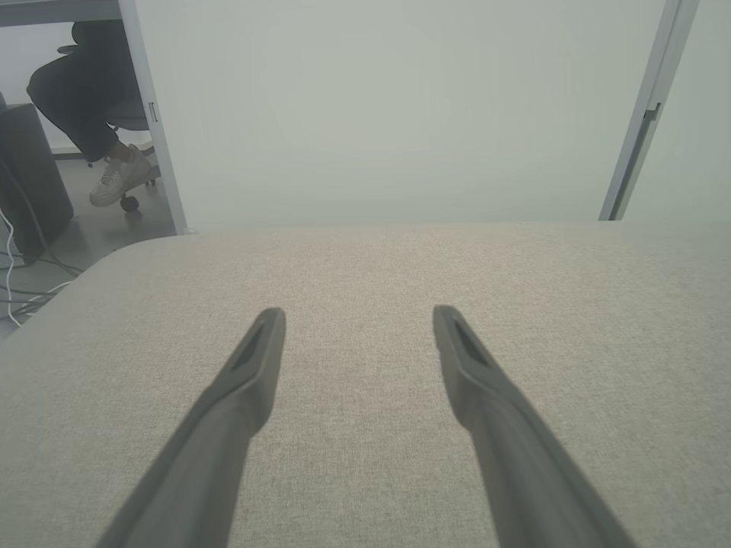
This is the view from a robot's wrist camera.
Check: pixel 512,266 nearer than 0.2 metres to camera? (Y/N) N
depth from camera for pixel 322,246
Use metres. around 0.475 metres
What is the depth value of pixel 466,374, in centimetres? around 7.8 centimetres
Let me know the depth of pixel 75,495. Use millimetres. around 205 millimetres
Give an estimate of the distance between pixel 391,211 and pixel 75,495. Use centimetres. around 75.4 centimetres
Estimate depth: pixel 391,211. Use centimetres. around 86.9 centimetres
